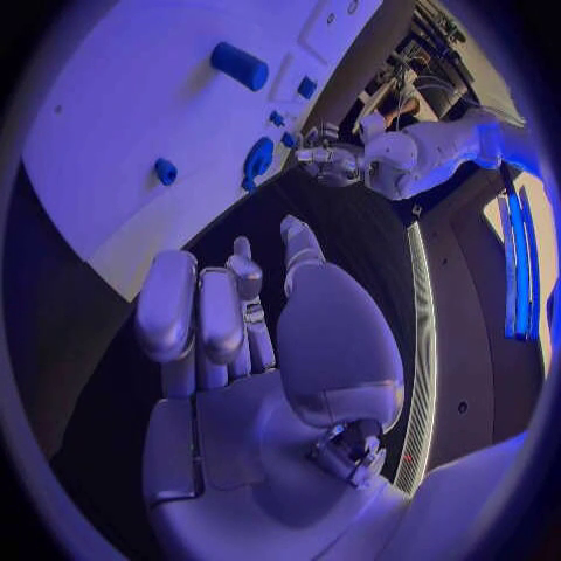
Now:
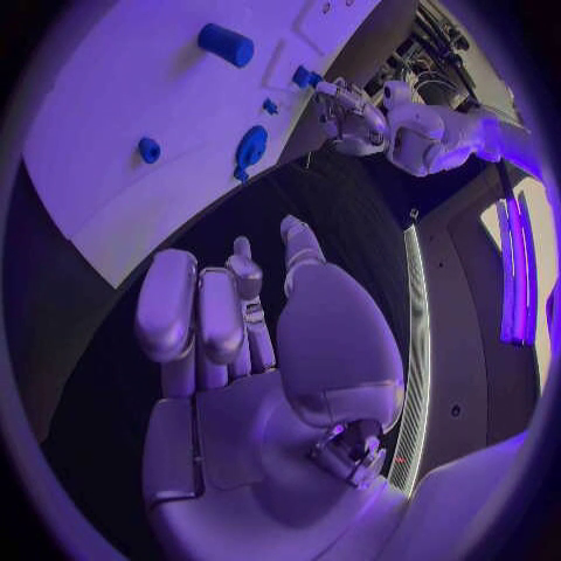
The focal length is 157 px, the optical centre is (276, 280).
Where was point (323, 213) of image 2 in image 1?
[326, 215]
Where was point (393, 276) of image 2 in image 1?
[397, 274]
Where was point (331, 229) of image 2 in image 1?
[335, 231]
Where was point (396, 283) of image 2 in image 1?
[401, 281]
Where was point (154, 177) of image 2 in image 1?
[168, 194]
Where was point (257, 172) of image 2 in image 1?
[264, 180]
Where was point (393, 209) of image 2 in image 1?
[395, 207]
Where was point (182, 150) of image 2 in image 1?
[195, 167]
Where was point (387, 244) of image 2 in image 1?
[391, 243]
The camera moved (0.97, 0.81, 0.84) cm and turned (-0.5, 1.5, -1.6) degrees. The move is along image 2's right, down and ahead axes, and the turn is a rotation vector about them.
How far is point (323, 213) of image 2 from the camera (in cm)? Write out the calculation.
Same point in image 1: (326, 215)
Lens distortion: too large to triangulate
Depth by eye ~ 100.5 cm
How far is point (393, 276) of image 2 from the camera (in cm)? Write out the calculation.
Same point in image 1: (397, 274)
Lens distortion: too large to triangulate
Depth by eye ~ 129.6 cm
